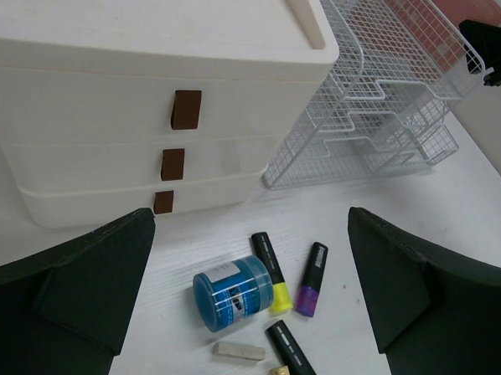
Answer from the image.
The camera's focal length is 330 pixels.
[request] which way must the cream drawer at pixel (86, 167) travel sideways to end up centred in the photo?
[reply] right
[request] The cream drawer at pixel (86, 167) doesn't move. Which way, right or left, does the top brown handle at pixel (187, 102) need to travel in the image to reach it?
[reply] left
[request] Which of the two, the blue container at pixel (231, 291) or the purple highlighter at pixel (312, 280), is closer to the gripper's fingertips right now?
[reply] blue container
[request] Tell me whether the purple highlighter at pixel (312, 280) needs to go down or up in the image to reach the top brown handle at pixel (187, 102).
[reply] up
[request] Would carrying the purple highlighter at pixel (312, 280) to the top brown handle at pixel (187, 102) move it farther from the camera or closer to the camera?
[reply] closer
